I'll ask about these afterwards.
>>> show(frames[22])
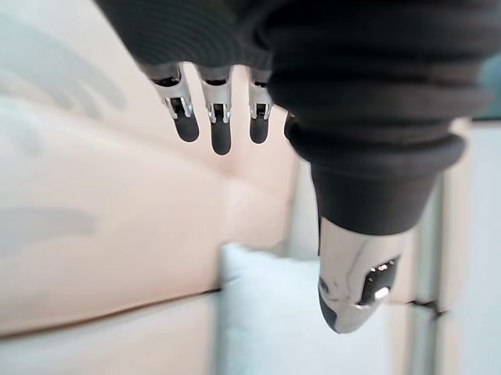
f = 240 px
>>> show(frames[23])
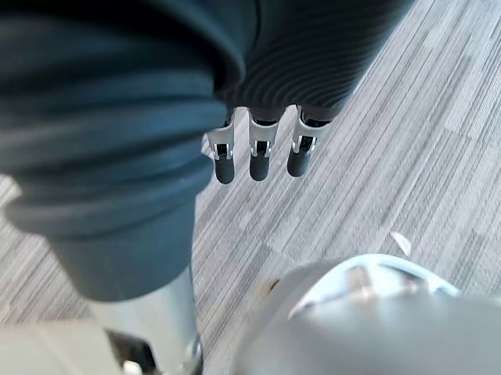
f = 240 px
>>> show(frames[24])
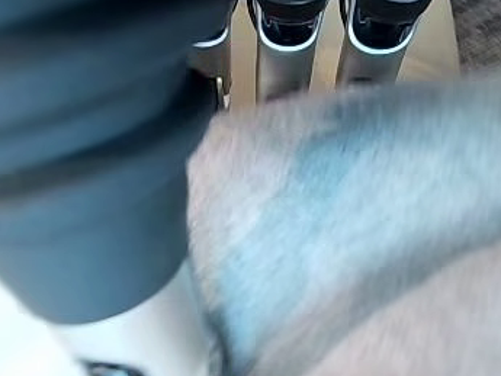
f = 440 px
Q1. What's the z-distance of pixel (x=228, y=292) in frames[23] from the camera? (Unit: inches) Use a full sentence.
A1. Pixel (x=228, y=292) in frames[23] appears at a camera distance of 21.0 in.

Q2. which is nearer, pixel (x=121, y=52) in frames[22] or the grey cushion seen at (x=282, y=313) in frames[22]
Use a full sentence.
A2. Depth-wise, of pixel (x=121, y=52) in frames[22] and the grey cushion seen at (x=282, y=313) in frames[22], the nearer is pixel (x=121, y=52) in frames[22].

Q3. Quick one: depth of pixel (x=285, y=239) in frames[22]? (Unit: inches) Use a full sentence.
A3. Pixel (x=285, y=239) in frames[22] lies at roughly 26.9 in from the camera.

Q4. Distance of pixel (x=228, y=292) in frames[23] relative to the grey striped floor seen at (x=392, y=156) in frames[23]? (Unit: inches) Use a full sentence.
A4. The grey striped floor seen at (x=392, y=156) in frames[23] and pixel (x=228, y=292) in frames[23] are 19.6 in apart.

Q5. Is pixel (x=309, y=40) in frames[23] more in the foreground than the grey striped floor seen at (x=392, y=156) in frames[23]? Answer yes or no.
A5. Yes.

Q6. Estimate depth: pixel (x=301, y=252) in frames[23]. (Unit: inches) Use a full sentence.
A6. The distance from the camera to pixel (x=301, y=252) in frames[23] is 21.0 in.

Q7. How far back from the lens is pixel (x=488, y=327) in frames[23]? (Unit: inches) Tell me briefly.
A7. Pixel (x=488, y=327) in frames[23] is at a depth of 6.8 in.

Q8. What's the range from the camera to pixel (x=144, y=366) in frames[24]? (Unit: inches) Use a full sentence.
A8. From where the picture was taken, pixel (x=144, y=366) in frames[24] is about 3.4 in away.

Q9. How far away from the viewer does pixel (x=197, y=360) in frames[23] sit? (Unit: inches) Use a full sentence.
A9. From where the picture was taken, pixel (x=197, y=360) in frames[23] is about 3.4 in away.

